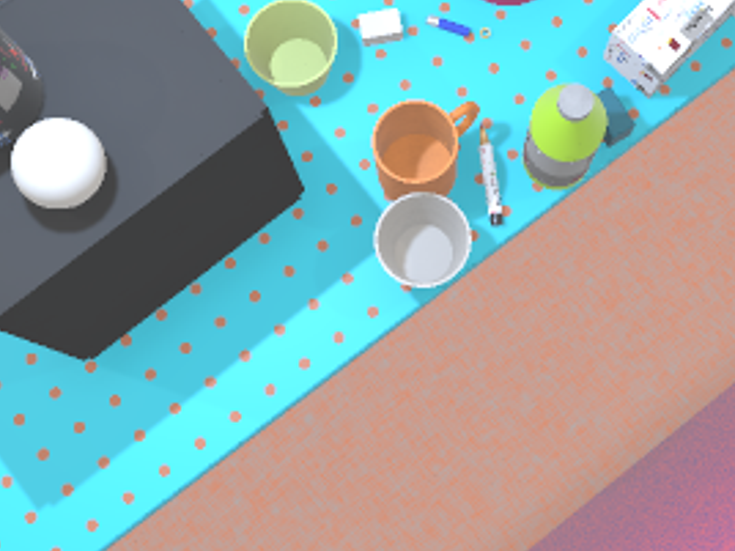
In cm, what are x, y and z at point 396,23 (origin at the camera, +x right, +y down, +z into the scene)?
(2.8, -25.1, 132.6)

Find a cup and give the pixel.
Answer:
(423, 239)

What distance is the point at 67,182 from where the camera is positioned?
38.37 inches

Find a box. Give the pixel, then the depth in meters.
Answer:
(676, 20), 1.252 meters

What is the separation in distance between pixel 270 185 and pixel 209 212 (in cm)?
7.7

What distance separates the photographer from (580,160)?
1201mm

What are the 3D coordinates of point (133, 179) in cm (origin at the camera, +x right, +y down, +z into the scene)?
(-17.7, -7.3, 103.1)

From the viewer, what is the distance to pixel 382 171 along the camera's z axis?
1.222m

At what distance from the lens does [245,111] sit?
1.035 metres

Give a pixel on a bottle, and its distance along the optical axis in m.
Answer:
(563, 135), 1.160 m

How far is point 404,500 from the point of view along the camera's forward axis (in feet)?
6.895

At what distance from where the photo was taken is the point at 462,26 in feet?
4.390

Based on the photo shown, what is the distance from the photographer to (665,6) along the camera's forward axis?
1.255 m

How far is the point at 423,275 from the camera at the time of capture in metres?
1.307
